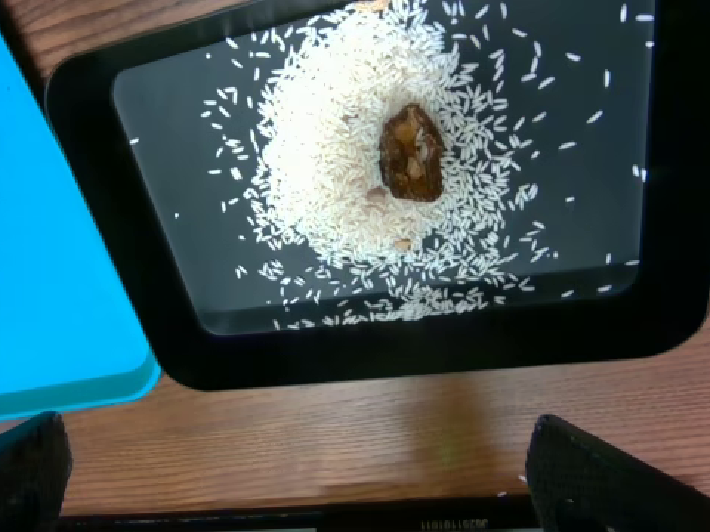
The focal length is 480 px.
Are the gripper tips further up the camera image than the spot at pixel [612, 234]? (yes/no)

No.

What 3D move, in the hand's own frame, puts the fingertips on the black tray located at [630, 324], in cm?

right 16.8, then down 5.7, then forward 13.6

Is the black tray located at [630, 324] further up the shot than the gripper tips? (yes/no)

Yes.

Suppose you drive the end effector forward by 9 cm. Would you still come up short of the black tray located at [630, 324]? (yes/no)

Yes.

